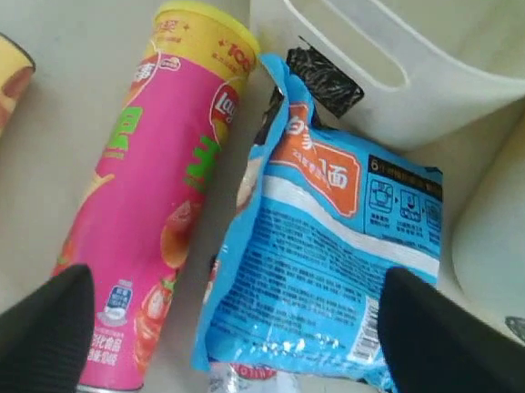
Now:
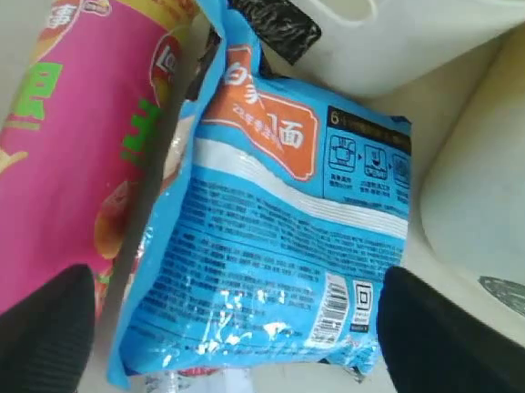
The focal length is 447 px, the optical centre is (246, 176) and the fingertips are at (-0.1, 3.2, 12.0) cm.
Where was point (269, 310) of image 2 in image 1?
[319, 322]
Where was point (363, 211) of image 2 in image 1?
[399, 248]
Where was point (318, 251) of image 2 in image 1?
[360, 278]
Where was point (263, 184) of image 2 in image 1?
[316, 216]
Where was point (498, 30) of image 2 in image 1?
[504, 101]
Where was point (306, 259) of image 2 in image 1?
[350, 282]
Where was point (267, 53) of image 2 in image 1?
[318, 108]
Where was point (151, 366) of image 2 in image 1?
[226, 356]
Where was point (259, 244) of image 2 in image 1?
[313, 264]
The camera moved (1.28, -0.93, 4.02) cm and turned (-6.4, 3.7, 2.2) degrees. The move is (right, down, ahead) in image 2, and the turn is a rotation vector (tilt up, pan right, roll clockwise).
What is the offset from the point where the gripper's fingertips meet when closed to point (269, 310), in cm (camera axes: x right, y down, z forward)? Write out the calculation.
Match in image 1: (319, 322)
Lens distortion: small
Without the rotation = (319, 322) rotated by (6.4, -3.7, -2.2) degrees = (292, 265)
Disparity in y = 265 - 310 = -45 px
Pixels from centre = 265 - 176 = 89 px
Depth = (focal length * move down - pixels from centre * move ahead) / disparity = (447 * (-0.93) - 89 * 4.02) / (-45) = (-415.71 - 357.78) / (-45) = -773.49 / (-45) = 17.2 cm
Right of the camera = (x - centre x) * depth / focal length = (269 - 246) * 17.2 / 447 = 0.9 cm
Down from the camera = (y - centre y) * depth / focal length = (310 - 176) * 17.2 / 447 = 5.2 cm
From the fingertips = (right, down, depth) - fingertips = (0.9, 5.2, 17.2) - (-0.1, 3.2, 12.0) = (1.0, 2.0, 5.2) cm
Would the fingertips close on that exact spot? no
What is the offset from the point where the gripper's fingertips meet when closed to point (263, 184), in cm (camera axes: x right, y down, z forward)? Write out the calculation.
Match in image 1: (316, 216)
Lens distortion: small
Without the rotation = (316, 216) rotated by (6.4, -3.7, -2.2) degrees = (287, 164)
Disparity in x = 287 - 263 = 24 px
Pixels from centre = 287 - 246 = 41 px
Depth = (focal length * move right - pixels from centre * move ahead) / disparity = (447 * 1.28 - 41 * 4.02) / 24 = (572.16 - 164.82) / 24 = 407.34 / 24 = 17.0 cm
Right of the camera = (x - centre x) * depth / focal length = (263 - 246) * 17.0 / 447 = 0.6 cm
Down from the camera = (y - centre y) * depth / focal length = (184 - 176) * 17.0 / 447 = 0.3 cm
From the fingertips = (right, down, depth) - fingertips = (0.6, 0.3, 17.0) - (-0.1, 3.2, 12.0) = (0.7, -2.9, 5.0) cm
Would the fingertips close on that exact spot? no
